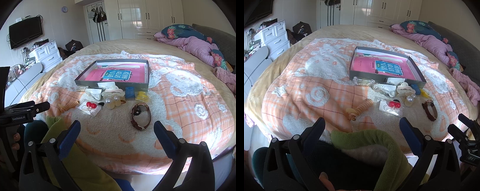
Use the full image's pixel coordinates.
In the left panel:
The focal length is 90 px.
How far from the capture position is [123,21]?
6.400ft

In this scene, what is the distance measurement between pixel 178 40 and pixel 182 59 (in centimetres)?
72.4

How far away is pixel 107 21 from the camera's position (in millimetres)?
1999

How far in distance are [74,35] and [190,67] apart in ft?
9.805

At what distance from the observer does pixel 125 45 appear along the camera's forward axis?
3.291ft

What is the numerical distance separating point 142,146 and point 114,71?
35.4 cm

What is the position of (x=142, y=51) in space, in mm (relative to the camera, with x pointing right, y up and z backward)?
(228, 417, -732)

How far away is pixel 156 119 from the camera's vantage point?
21.6cm

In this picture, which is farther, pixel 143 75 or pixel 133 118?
pixel 143 75

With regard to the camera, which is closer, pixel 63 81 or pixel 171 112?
pixel 171 112

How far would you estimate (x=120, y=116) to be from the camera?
238 millimetres

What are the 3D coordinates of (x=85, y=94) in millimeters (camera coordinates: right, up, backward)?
(-121, 7, -331)

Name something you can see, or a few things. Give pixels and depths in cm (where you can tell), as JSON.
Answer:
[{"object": "brown watch", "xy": [140, 116], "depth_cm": 23.4}, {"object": "blue box", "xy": [129, 93], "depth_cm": 28.0}, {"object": "grey box", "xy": [134, 85], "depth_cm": 29.9}, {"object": "card", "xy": [91, 105], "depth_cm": 25.9}, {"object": "TV", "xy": [25, 31]}, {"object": "beige spiral hair clip", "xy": [69, 106], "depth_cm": 28.1}]

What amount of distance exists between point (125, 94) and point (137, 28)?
2.720 m

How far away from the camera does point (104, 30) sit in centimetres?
266.0

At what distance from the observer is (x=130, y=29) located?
210.9 centimetres

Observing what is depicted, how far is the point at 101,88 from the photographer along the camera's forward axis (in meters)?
0.308

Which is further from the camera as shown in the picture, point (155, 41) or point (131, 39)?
point (131, 39)
